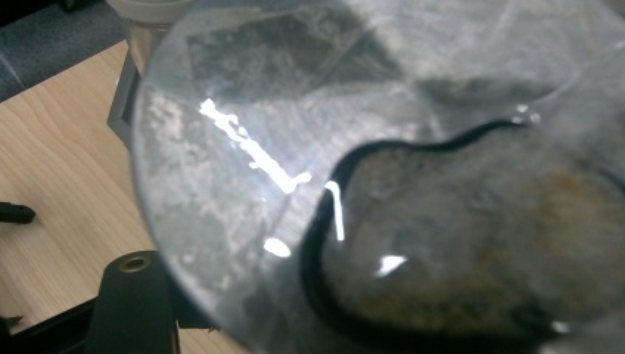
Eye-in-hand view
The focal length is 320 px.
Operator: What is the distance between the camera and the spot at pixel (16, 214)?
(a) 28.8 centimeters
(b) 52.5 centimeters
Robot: (a) 28.8 centimeters
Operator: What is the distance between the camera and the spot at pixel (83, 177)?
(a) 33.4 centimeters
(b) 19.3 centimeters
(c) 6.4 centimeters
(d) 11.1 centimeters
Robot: (a) 33.4 centimeters
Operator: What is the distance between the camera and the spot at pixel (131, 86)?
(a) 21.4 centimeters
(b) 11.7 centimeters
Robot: (a) 21.4 centimeters
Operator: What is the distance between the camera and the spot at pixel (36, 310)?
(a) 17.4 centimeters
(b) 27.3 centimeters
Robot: (b) 27.3 centimeters
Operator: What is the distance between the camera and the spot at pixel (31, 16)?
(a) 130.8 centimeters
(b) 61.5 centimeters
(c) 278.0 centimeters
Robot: (a) 130.8 centimeters
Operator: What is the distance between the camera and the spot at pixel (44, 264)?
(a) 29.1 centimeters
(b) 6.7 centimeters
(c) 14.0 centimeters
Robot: (a) 29.1 centimeters
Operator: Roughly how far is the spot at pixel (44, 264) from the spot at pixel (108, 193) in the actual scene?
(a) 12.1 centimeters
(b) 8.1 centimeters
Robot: (b) 8.1 centimeters
